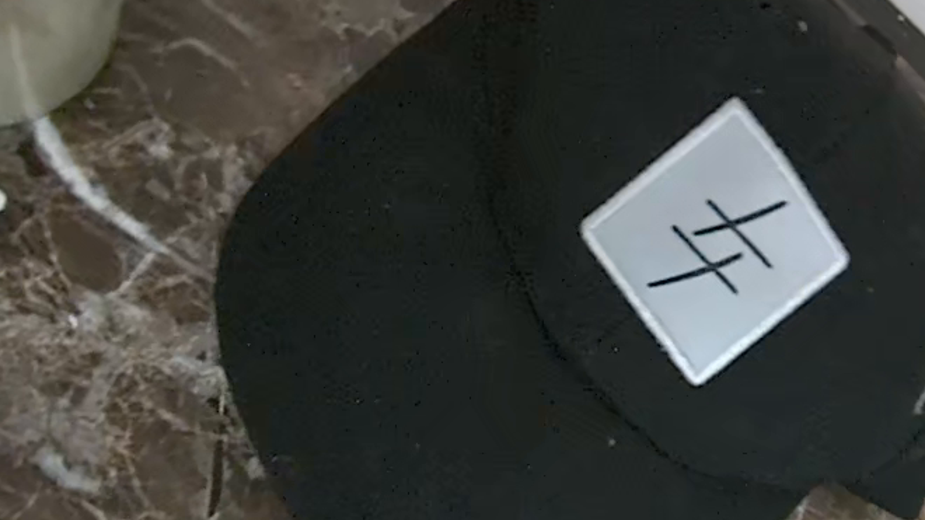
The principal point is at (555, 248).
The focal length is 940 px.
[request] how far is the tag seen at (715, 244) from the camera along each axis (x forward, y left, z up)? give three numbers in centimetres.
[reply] (22.7, -4.0, 0.2)
